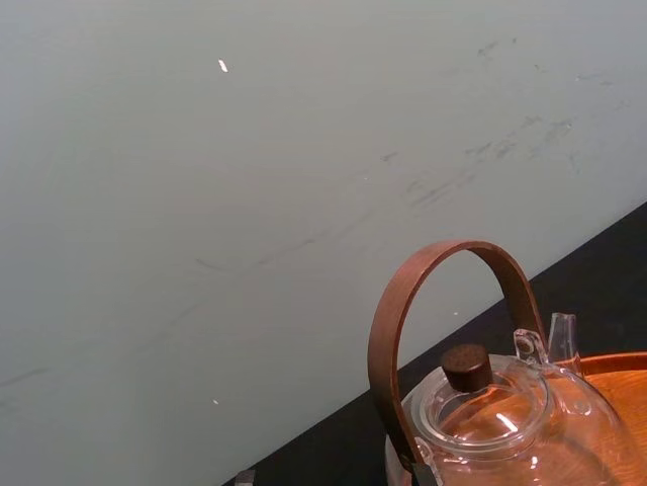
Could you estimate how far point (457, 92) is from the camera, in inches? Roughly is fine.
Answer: 17
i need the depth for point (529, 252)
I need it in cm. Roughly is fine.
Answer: 49
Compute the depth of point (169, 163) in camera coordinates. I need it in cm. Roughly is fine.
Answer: 36
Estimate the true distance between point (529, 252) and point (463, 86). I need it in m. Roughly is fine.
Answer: 0.21
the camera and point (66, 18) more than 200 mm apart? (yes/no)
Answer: Yes.
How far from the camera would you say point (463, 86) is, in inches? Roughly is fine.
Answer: 17
